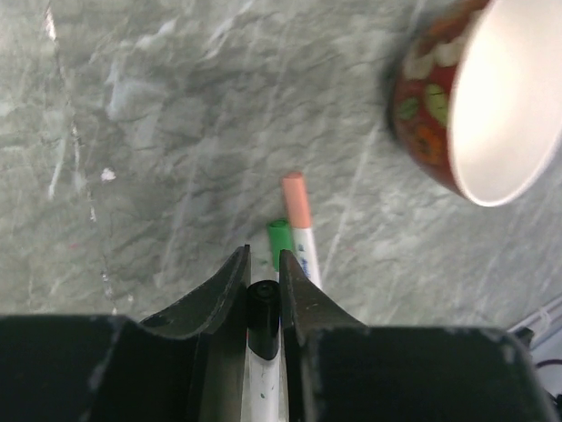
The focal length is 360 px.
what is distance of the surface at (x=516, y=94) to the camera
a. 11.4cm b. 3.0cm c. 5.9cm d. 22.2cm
d
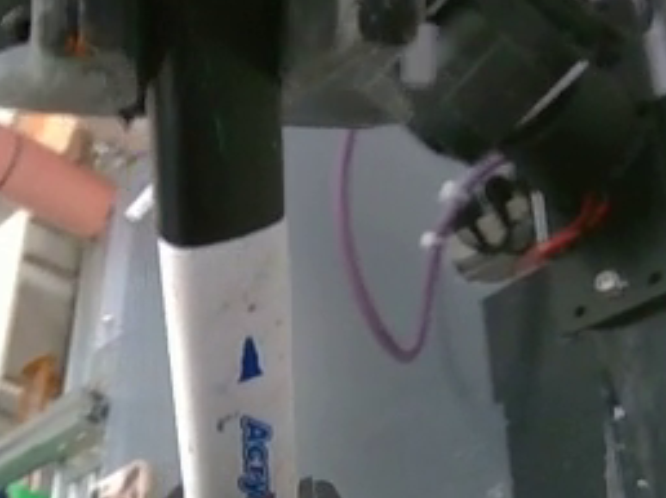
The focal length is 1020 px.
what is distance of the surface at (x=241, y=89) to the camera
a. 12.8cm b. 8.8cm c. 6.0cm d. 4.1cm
b
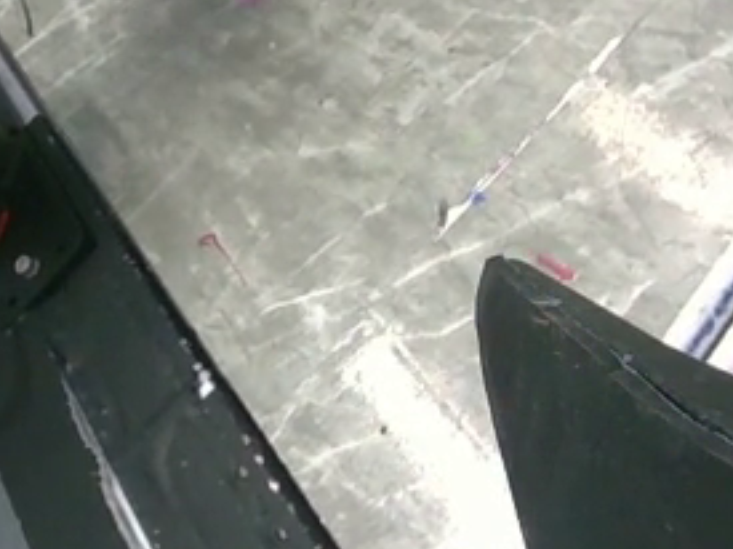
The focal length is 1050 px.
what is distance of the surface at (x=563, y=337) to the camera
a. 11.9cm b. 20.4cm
a
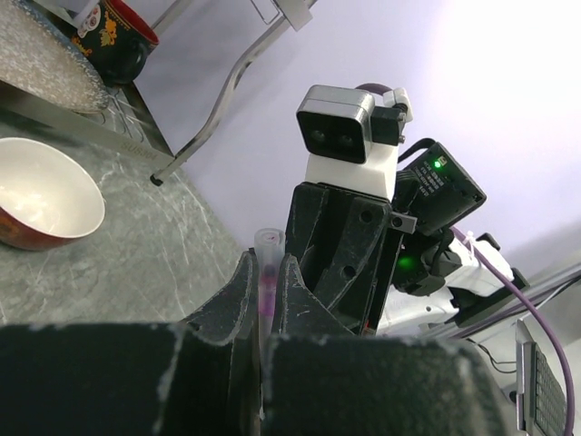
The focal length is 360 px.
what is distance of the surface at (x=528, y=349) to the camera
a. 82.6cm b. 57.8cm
b
